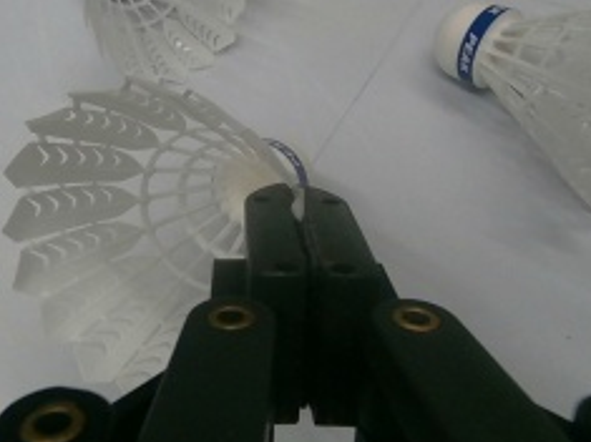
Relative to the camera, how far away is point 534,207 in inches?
6.89

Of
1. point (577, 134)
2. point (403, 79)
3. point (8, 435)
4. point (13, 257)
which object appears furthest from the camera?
point (403, 79)

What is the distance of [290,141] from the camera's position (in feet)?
0.63

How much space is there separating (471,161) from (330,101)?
53 mm

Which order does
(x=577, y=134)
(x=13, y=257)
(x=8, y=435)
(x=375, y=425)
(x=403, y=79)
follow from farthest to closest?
1. (x=403, y=79)
2. (x=13, y=257)
3. (x=577, y=134)
4. (x=375, y=425)
5. (x=8, y=435)

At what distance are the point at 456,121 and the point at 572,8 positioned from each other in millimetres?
71

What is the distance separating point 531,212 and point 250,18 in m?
0.13

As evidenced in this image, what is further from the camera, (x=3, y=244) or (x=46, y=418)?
(x=3, y=244)

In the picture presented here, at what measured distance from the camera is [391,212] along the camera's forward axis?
0.18 m

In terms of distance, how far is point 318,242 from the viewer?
9.0cm

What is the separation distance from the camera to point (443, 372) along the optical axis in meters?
0.06

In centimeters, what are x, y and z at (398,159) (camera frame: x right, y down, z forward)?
(3.4, -2.1, 18.5)

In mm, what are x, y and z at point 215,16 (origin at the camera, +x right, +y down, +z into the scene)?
(-33, -84, 221)

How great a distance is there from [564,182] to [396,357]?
0.14m

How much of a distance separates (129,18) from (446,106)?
13.4 centimetres

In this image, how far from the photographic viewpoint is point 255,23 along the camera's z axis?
8.63 inches

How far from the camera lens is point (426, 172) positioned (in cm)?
18.3

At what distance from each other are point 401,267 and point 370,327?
9.6cm

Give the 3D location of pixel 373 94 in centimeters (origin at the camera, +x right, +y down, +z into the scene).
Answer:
(2.7, -4.6, 19.9)

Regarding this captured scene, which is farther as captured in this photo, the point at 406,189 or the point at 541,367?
the point at 406,189

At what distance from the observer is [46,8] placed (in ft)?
0.76

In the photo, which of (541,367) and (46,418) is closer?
(46,418)

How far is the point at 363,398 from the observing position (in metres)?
0.08
